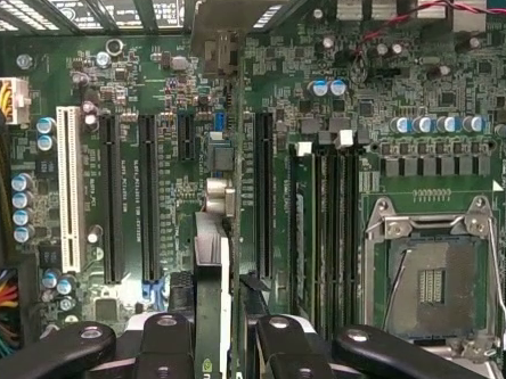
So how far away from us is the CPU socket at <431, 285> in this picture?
About 25.1 cm from the camera.
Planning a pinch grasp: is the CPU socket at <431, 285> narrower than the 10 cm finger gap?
Yes.
